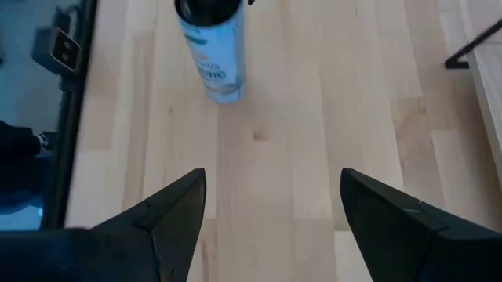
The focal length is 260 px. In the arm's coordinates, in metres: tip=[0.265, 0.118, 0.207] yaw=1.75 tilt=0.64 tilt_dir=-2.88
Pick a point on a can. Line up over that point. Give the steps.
Can: pixel (213, 55)
Where the gripper would land: (269, 204)
Error right in the picture ~ -0.049 m
Error up in the picture ~ 0.128 m
Picture right, in the arm's axes = (cos(yaw), sin(yaw)) = (cos(1.75), sin(1.75)) = (-0.178, 0.984)
Picture up, in the arm's axes = (-sin(yaw), cos(yaw)) = (-0.984, -0.178)
Move = error right * picture right + error up * picture up = -0.049 * (-0.178, 0.984) + 0.128 * (-0.984, -0.178) = (-0.117, -0.071) m
New position = tip + move = (0.265, 0.118) + (-0.117, -0.071) = (0.148, 0.047) m
Length of the move = sqrt((-0.117)**2 + (-0.071)**2) = 0.137 m
Lined up before moving (within 0.02 m)? 0.137 >= 0.02, so no
